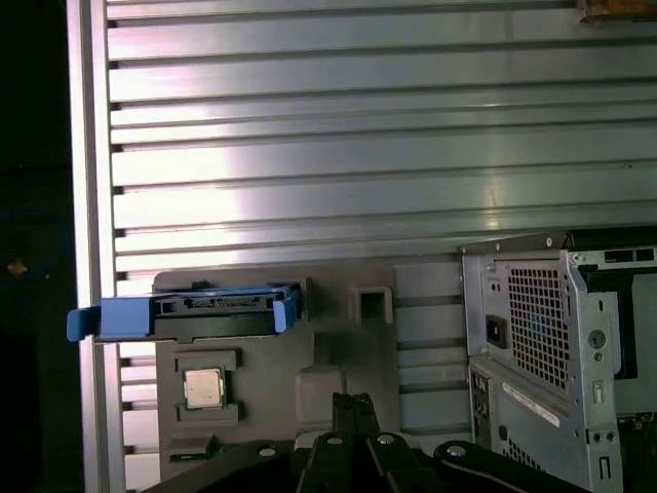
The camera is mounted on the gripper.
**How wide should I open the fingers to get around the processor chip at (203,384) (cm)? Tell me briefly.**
3.3 centimetres wide.

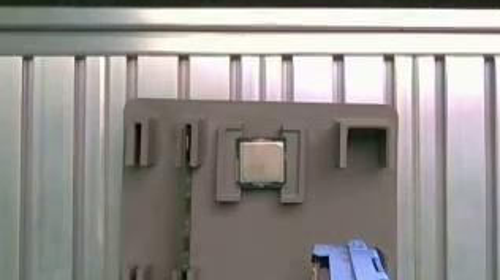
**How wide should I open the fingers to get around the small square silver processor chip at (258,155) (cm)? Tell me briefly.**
3.4 centimetres wide.

